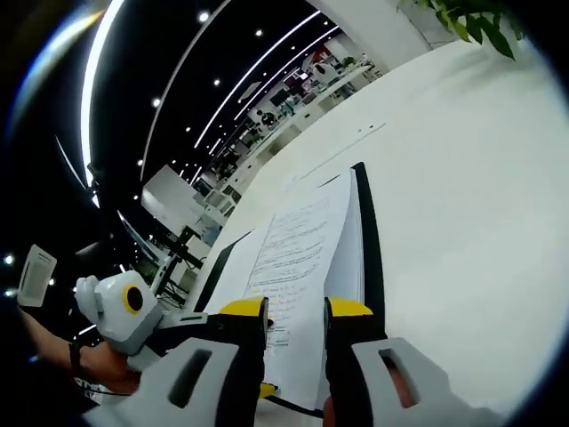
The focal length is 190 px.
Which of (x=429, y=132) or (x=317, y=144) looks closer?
(x=429, y=132)

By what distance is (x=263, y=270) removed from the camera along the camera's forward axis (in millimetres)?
269

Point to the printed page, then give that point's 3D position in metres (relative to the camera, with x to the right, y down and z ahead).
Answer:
(297, 258), at (0.008, 0.051, 0.229)

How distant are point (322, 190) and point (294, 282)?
0.160m

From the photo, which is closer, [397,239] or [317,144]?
[397,239]

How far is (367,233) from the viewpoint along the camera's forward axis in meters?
0.179

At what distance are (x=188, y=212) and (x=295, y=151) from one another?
4189 mm

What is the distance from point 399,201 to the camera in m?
0.173

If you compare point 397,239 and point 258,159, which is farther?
point 258,159

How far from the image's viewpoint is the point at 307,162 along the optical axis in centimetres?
50.4

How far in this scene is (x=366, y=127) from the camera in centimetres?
36.0

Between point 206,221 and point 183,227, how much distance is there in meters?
0.618

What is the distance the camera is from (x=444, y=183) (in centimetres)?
13.5

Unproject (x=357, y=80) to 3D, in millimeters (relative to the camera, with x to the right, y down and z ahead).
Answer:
(1634, -3367, 3508)

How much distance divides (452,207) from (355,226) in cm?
10.3

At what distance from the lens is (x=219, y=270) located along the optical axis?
0.458 metres

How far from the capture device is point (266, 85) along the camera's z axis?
193.99 inches

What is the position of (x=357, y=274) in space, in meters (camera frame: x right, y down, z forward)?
(0.056, 0.048, 0.148)
